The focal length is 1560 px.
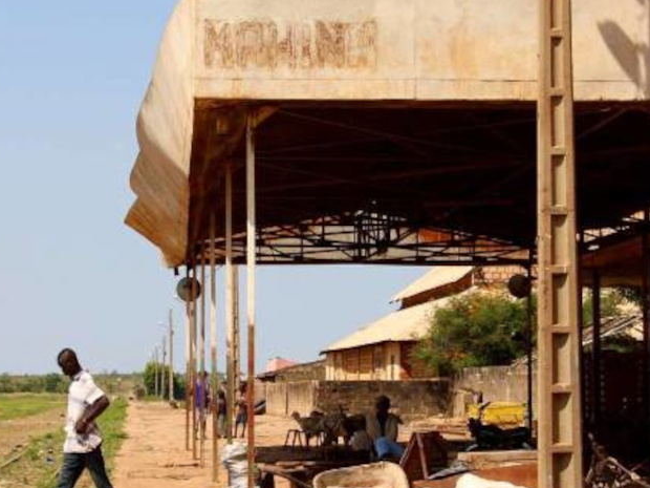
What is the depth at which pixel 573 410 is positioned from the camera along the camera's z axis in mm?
14021

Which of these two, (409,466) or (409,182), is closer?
(409,466)

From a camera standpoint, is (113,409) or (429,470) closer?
(429,470)

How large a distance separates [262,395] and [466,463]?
5614 centimetres

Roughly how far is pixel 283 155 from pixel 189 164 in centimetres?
199

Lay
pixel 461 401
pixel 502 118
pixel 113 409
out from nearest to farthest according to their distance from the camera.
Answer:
pixel 502 118 → pixel 461 401 → pixel 113 409

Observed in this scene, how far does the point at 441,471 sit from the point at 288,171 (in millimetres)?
6601

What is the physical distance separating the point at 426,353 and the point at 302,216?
26967mm

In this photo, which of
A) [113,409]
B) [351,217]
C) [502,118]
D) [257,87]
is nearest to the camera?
[257,87]

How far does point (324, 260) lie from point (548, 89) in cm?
1645

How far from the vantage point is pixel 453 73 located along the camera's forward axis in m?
15.0

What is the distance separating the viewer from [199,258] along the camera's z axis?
30921 millimetres

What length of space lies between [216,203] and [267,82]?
8.80 meters

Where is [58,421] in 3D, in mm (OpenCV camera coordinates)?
(-10684, 7104, 62110)

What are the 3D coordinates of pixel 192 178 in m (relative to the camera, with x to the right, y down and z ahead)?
(-1.76, -0.86, 20.69)

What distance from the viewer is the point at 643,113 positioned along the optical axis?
17184 mm

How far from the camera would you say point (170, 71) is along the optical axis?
1701 cm

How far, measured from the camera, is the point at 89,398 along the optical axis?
14.7 meters

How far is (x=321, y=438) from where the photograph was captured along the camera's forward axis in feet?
96.7

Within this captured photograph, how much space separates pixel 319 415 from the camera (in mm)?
25567

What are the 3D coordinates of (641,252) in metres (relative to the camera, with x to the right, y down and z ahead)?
(5.59, 0.15, 28.10)

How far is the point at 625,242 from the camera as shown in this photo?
28.9 m
